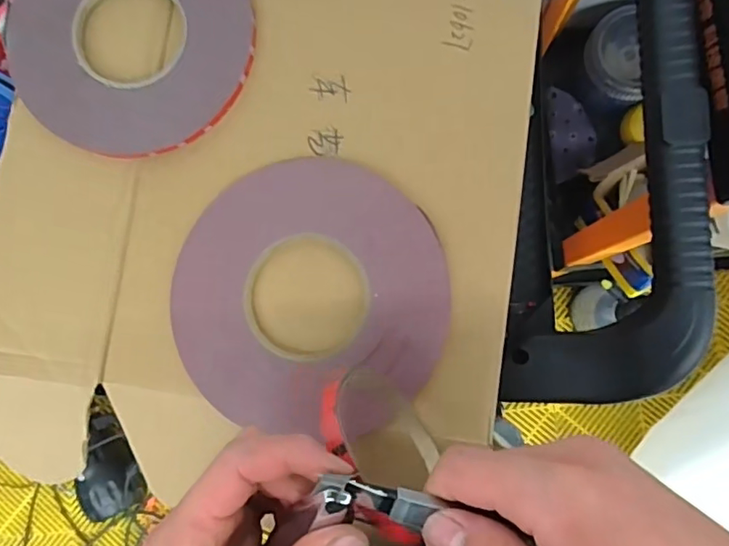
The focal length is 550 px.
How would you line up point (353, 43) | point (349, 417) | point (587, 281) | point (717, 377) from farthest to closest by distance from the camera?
1. point (587, 281)
2. point (717, 377)
3. point (353, 43)
4. point (349, 417)

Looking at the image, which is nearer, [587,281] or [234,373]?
[234,373]

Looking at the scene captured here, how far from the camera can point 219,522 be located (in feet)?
0.73

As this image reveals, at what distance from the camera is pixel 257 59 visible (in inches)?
15.11

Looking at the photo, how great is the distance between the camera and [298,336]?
0.36 m

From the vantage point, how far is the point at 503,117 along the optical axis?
36.6 cm

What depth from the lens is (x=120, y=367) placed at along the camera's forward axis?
37.1 cm

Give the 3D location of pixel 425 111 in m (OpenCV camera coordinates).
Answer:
(0.041, -0.108, 0.370)

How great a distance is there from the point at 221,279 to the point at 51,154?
0.479 feet

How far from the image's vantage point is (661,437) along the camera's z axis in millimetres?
1184

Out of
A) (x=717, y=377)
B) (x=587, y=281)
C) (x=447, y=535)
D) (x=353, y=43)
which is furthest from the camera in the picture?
(x=587, y=281)

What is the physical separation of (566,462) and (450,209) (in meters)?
0.20

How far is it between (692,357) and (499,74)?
227 mm

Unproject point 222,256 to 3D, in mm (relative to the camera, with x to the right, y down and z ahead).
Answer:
(-93, -11, 364)

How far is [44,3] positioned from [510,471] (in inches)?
16.43

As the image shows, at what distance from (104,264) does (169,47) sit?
0.16 meters

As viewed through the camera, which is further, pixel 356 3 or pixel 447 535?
pixel 356 3

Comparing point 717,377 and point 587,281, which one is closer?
point 717,377

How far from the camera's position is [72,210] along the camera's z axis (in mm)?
375

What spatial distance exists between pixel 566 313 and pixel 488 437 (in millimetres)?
987

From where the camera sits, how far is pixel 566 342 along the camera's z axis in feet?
1.35

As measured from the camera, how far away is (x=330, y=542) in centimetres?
21.9

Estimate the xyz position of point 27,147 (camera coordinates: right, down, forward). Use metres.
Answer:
(-0.227, -0.085, 0.374)
